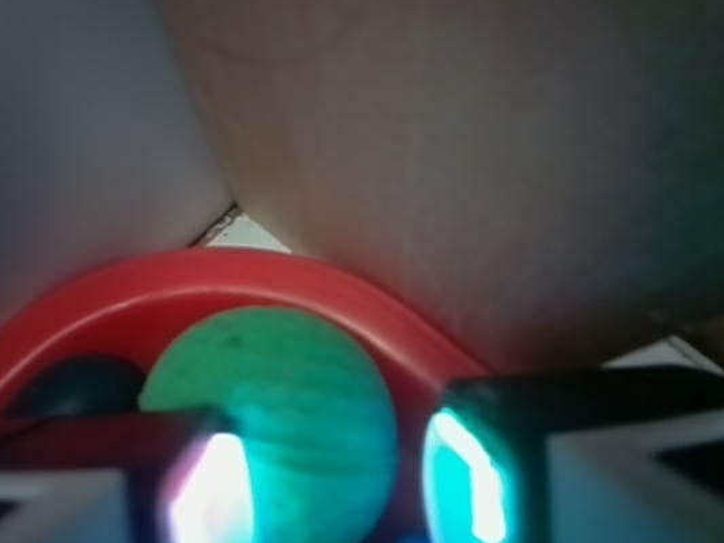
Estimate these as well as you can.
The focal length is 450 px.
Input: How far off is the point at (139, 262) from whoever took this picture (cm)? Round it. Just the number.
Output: 8
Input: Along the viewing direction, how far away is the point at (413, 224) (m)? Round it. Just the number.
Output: 0.05
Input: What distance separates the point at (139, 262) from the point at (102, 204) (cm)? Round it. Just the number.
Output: 1
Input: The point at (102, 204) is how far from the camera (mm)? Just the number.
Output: 71
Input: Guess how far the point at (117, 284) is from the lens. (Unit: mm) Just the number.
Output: 73
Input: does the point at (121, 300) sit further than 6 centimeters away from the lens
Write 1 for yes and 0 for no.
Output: 1
